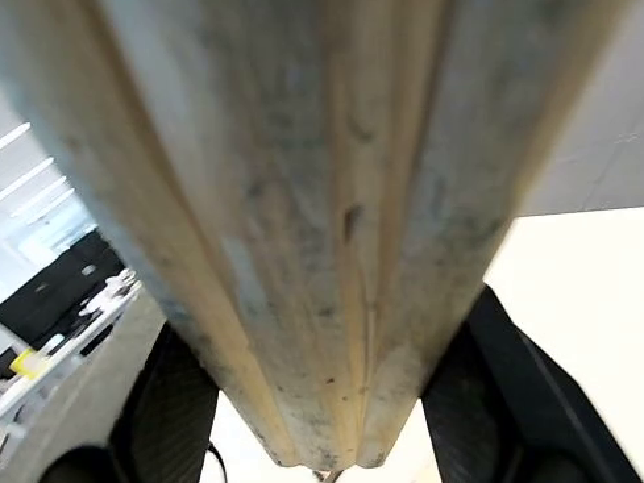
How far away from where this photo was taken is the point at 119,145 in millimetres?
41

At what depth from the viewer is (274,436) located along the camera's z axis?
0.310 ft

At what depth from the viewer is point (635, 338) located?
320 mm

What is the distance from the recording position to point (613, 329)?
0.338 meters

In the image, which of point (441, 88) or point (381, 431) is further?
point (381, 431)

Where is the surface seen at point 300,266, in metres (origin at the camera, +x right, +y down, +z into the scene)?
(-0.003, 0.003, 0.051)

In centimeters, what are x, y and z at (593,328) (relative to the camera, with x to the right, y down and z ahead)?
(23.7, 7.6, 35.0)

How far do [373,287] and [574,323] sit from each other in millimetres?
388

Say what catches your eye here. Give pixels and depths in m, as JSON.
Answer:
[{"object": "bar", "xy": [296, 166], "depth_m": 0.041}]

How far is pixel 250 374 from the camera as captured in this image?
7.0cm

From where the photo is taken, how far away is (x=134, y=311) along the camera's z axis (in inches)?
2.63

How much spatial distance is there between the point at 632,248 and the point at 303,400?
1.411 feet

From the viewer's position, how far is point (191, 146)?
40mm

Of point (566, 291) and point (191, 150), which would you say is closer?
point (191, 150)

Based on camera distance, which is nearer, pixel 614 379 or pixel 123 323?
pixel 123 323

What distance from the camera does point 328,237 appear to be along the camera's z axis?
4.8cm

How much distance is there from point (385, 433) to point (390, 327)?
1.81 inches
